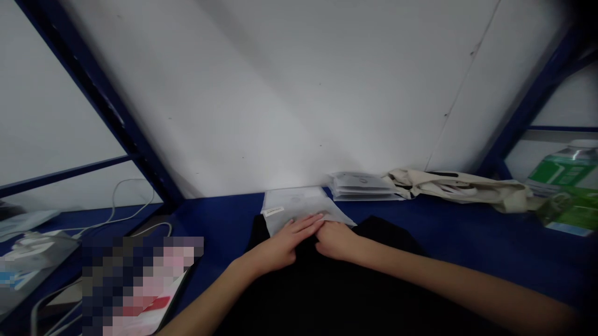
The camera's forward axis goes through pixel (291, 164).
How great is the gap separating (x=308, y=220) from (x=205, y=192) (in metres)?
0.399

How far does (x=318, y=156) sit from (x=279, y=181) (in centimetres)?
17.7

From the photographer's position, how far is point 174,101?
35.6cm

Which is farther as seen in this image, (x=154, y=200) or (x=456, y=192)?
(x=154, y=200)

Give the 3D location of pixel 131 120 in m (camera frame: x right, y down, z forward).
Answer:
(-0.406, -0.148, 0.365)

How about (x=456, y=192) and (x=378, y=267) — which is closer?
(x=378, y=267)

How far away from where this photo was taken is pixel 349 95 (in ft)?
1.285

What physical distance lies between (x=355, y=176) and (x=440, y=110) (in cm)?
36.8

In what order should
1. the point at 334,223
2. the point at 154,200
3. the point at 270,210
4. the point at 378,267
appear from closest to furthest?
the point at 378,267
the point at 334,223
the point at 270,210
the point at 154,200

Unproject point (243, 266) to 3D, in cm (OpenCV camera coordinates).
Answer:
(-7.1, 20.1, 21.5)

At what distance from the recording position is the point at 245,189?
509 mm

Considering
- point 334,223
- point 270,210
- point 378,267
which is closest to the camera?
point 378,267

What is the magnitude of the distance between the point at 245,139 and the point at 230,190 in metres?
0.246

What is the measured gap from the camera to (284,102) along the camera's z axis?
38.6 cm

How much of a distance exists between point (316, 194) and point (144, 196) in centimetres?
56.3

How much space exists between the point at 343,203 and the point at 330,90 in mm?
405

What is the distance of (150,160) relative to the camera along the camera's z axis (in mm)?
414

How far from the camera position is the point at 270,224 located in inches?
12.66

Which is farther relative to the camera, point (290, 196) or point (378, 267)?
point (290, 196)

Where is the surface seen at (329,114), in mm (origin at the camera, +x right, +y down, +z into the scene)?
(109, -189, 410)

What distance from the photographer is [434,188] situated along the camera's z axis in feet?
1.319

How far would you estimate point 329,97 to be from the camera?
0.389 meters

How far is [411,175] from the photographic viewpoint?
44.2cm
